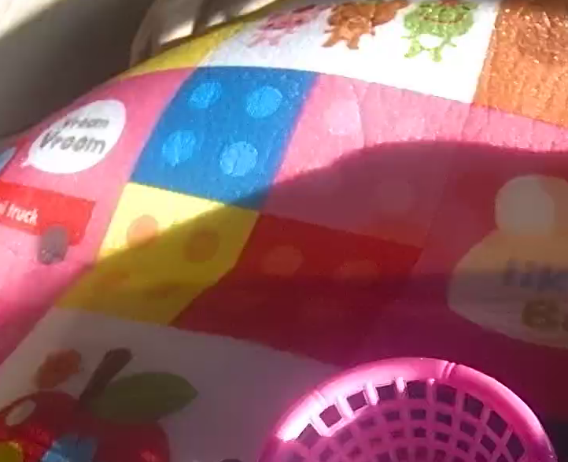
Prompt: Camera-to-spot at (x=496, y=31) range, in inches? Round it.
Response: 14 inches

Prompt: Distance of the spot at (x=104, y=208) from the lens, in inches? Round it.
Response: 15 inches

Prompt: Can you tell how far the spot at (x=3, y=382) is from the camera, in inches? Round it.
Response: 11 inches

